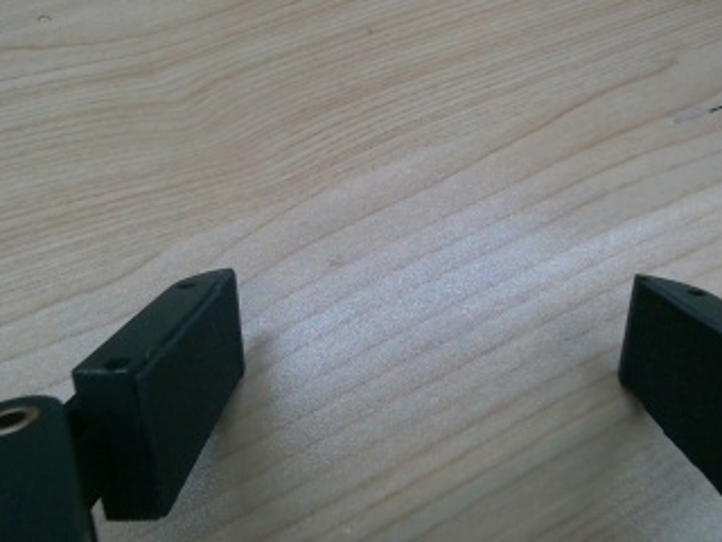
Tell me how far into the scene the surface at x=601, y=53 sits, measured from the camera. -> Roughly 14.8 cm.
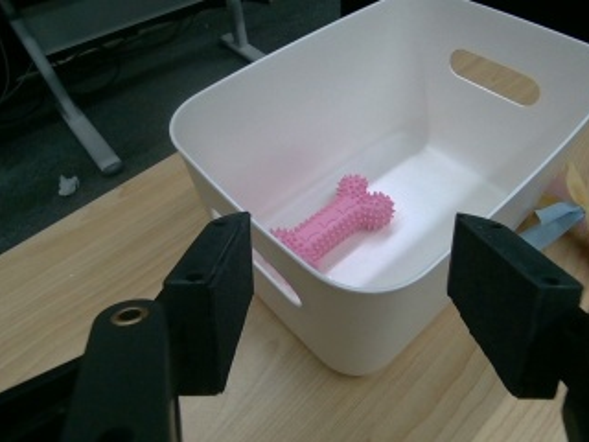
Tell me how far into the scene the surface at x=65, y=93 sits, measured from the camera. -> Roughly 143.5 cm.
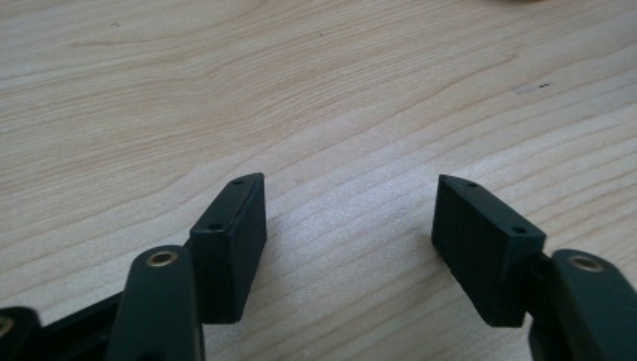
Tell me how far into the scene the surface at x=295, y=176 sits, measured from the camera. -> Roughly 12.2 cm.
